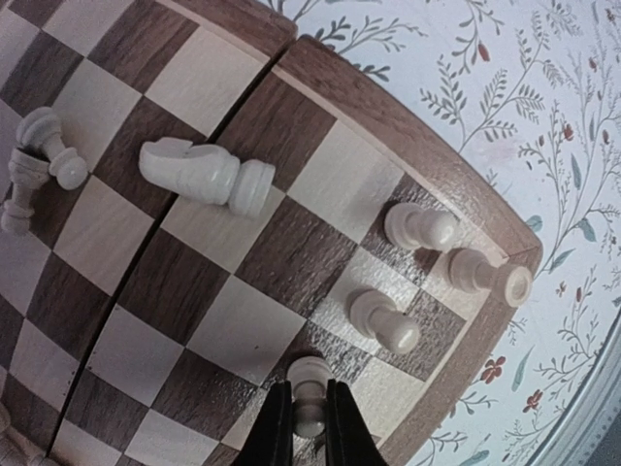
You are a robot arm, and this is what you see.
**Question:** Work out how far the knight located at <204, 175> is from the camera's viewpoint. Measure in centimeters.
**Answer:** 8.5 centimeters

**Question:** Say whether point <56, 187> sits closer to the lens than point <521, 164> does. True or false?
**Answer:** true

**Question:** what depth is the pale pawn located at <309, 388> at
Measure in centimeters.
**Answer:** 8.6 centimeters

**Question:** How far is point <557, 178> from me, looking through this camera, in centimeters?
**Answer:** 15.8 centimeters

**Question:** Say how far the knight located at <204, 175> is from point <381, 242>. Measure in centimeters.
**Answer:** 6.2 centimeters

**Question:** In terms of depth, which comes first from the camera: point <419, 231> or point <464, 257>?
**Answer:** point <419, 231>

**Question:** Looking at this photo, what's the depth of point <191, 60>, in centimeters?
**Answer:** 9.4 centimeters

**Question:** How far away from the viewer does point <381, 242> sit, in centimeters?
**Answer:** 11.1 centimeters

